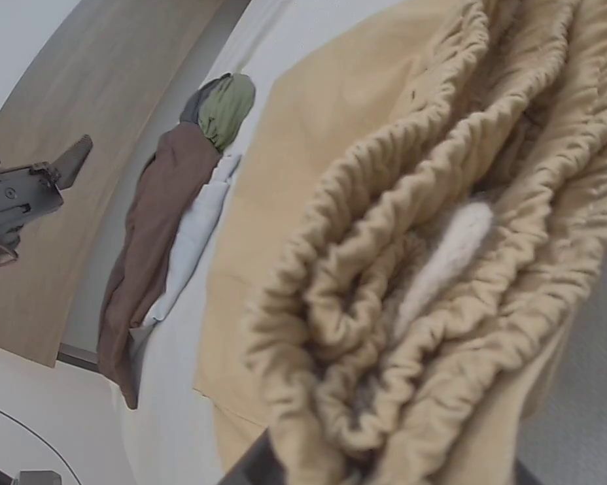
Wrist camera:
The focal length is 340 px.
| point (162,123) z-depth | 0.960 metres |
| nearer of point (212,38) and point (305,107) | point (305,107) |
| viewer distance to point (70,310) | 0.816 metres |
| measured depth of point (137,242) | 0.481 metres |
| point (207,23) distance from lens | 1.017 metres |
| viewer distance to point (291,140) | 0.193 metres |
